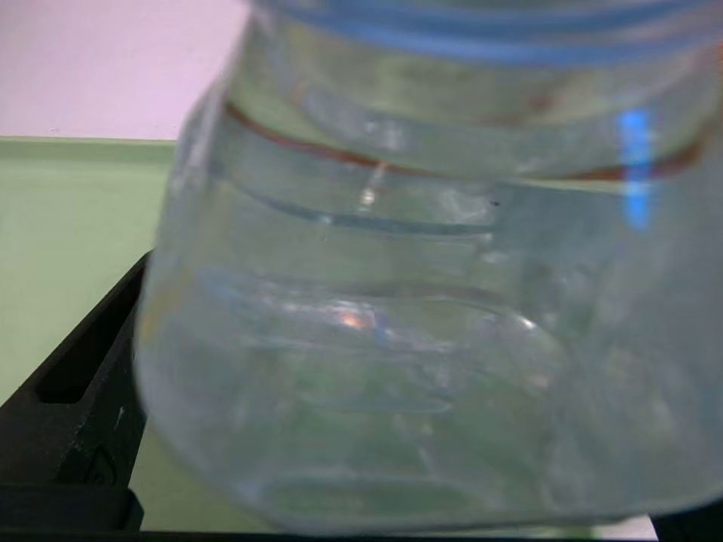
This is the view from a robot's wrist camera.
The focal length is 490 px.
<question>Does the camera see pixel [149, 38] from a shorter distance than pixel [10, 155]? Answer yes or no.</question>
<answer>no</answer>
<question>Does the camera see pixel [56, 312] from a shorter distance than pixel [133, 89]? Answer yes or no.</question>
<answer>yes</answer>
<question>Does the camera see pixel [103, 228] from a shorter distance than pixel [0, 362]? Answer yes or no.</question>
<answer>no</answer>
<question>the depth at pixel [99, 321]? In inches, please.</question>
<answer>Looks like 3.3 inches.</answer>
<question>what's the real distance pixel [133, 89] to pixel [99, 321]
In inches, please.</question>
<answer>Estimated: 8.0 inches.</answer>
